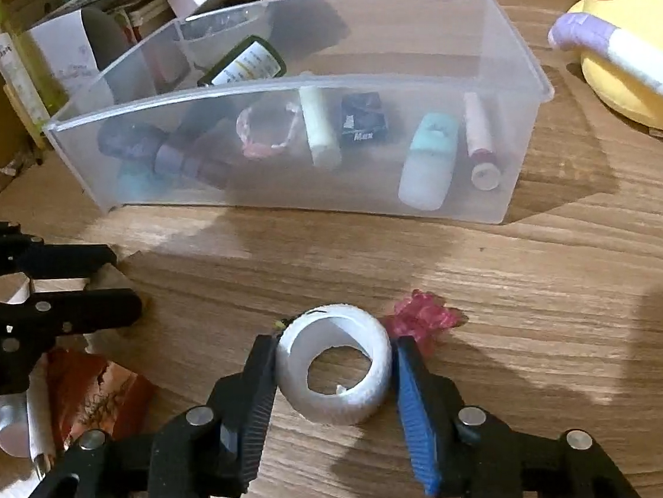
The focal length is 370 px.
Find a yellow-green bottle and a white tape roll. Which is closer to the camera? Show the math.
Yellow-green bottle: pixel (54, 97), depth ≈ 28.4 cm
White tape roll: pixel (327, 328), depth ≈ 12.0 cm
Depths: 12.0 < 28.4
Closer to the camera: white tape roll
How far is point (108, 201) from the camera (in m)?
0.22
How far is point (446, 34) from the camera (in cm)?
21.9
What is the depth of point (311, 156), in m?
0.15
